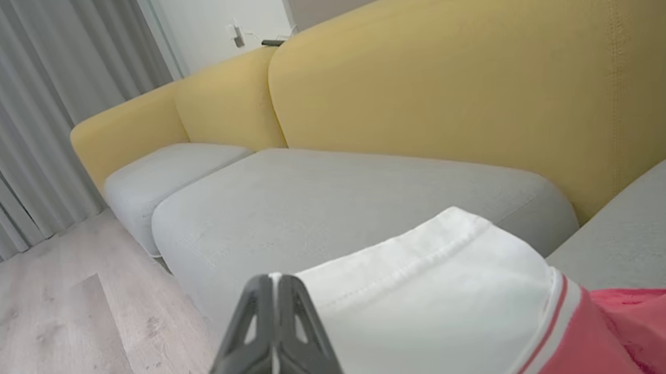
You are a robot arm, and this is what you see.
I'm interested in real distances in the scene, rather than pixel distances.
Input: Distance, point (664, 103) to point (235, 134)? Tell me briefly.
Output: About 1.50m, straight-line.
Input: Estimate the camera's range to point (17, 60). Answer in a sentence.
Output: I'd estimate 2.73m.
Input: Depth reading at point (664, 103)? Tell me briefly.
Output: 0.77m from the camera.
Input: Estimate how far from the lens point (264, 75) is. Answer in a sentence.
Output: It's about 1.58m away.
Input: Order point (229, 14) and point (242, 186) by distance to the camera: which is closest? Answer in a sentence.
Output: It looks like point (242, 186) is nearer.
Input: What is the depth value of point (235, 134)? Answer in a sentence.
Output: The camera is 1.91m from point (235, 134).
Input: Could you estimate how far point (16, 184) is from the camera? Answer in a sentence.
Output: I'd estimate 2.76m.
